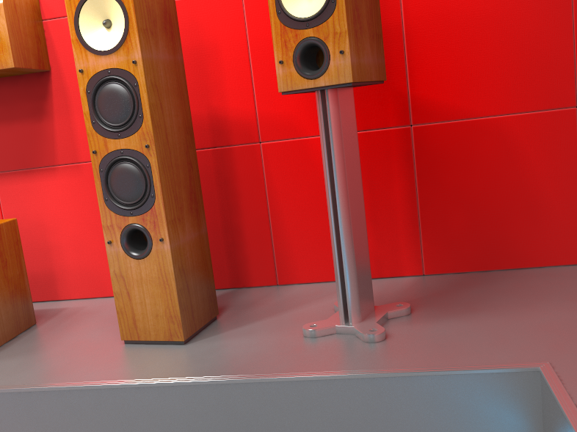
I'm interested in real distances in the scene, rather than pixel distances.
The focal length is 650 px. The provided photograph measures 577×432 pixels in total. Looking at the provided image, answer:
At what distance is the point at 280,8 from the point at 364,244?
2.13 feet

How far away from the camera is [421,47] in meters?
2.06

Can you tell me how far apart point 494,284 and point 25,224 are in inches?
65.0

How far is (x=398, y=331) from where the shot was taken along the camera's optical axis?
1.70 metres

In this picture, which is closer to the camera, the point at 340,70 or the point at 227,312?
the point at 340,70

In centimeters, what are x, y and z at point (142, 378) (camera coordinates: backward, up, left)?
(-157, -40, 36)

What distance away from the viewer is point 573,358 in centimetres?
141

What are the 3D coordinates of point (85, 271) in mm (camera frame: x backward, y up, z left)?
(-2373, -202, 746)

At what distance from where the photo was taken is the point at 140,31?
165cm

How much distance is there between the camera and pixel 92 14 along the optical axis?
1.68 m

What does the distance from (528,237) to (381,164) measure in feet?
1.73

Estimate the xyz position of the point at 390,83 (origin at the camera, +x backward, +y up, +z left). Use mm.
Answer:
(-2095, 422, -325)

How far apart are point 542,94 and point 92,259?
162 centimetres

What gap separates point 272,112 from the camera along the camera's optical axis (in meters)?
2.17

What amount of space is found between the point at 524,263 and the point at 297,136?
2.78 feet

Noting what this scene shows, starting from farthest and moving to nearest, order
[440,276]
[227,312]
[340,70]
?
[440,276]
[227,312]
[340,70]

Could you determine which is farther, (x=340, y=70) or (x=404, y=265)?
(x=404, y=265)

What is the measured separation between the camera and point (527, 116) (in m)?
2.05

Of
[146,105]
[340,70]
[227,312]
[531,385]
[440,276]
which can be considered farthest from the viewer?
[440,276]

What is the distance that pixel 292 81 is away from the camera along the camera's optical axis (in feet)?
5.30

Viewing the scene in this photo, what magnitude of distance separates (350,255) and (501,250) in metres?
0.69

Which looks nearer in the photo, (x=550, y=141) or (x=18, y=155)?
(x=550, y=141)

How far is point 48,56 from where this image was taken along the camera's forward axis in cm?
224
